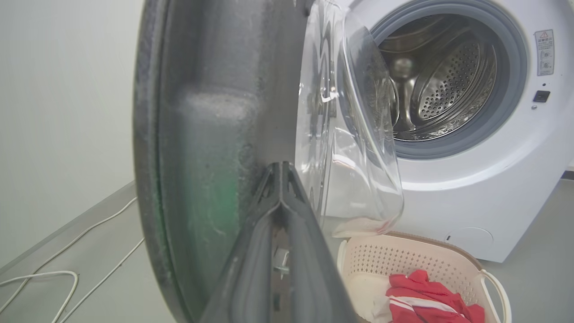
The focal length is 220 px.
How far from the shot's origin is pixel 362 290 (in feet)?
1.871

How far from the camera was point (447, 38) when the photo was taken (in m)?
0.419

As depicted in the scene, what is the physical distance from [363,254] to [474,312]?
0.246 metres

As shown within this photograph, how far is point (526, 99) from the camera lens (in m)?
0.414

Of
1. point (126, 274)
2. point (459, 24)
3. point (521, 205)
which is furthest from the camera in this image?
point (126, 274)

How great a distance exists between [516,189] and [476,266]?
20.0cm

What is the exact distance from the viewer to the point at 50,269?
681 millimetres

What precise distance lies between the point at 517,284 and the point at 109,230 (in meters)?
1.327

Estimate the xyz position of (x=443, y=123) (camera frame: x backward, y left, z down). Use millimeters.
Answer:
(-514, -376, -77)

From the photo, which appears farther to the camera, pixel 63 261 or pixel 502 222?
pixel 63 261

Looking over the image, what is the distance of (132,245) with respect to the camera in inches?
29.53

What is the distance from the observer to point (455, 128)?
51.2 cm

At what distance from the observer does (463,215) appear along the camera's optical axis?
1.820ft

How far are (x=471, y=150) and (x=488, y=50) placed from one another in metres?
0.213

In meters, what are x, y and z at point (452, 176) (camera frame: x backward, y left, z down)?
(-0.531, -0.410, 0.051)

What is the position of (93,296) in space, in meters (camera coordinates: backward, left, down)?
(-0.595, 0.544, 0.399)

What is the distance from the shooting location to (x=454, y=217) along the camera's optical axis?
0.565 meters

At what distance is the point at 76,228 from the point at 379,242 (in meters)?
1.105

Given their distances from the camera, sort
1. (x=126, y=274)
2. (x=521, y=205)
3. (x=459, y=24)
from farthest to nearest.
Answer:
(x=126, y=274), (x=521, y=205), (x=459, y=24)

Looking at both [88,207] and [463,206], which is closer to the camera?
[463,206]

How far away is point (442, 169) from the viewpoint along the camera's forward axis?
0.532m

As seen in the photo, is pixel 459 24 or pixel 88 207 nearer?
pixel 459 24

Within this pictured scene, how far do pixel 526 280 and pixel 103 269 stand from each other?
1.239 metres
